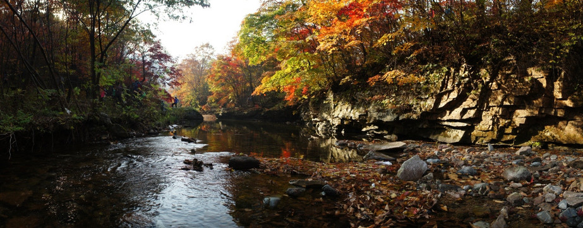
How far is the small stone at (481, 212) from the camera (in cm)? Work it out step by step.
Edges: (473, 211), (491, 211)
Physical span ≈ 26.5 cm
Span in the image = 491 - 473 = 18 px
Focal length ≈ 260 px
Distance = focal length · physical span / span in the image = 260 · 26.5 / 18 = 382.8 cm
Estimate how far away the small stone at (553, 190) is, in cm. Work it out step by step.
Edges: (543, 188), (562, 191)
Physical span ≈ 30.1 cm
Span in the image = √((562 - 543)² + (191 - 188)²) = 19 px
Distance = focal length · physical span / span in the image = 260 · 30.1 / 19 = 411.9 cm
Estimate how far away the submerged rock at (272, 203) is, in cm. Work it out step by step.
Edges: (263, 200), (280, 200)
Physical span ≈ 28.7 cm
Span in the image = 280 - 263 = 17 px
Distance = focal length · physical span / span in the image = 260 · 28.7 / 17 = 438.9 cm
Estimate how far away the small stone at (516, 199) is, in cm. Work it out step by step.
Edges: (506, 199), (523, 199)
Physical span ≈ 26.8 cm
Span in the image = 523 - 506 = 17 px
Distance = focal length · physical span / span in the image = 260 · 26.8 / 17 = 409.9 cm
